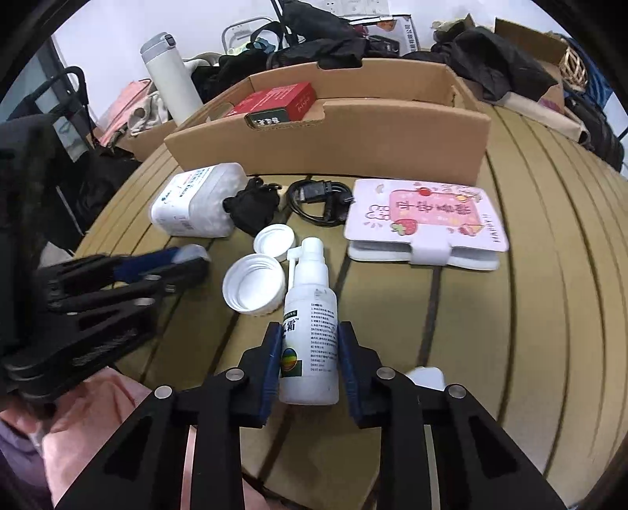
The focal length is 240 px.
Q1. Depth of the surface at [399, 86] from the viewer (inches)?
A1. 10 inches.

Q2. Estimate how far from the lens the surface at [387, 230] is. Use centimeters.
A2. 13 centimeters.

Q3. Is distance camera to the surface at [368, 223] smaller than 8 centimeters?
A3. No.

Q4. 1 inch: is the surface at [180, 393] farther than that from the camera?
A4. Yes.

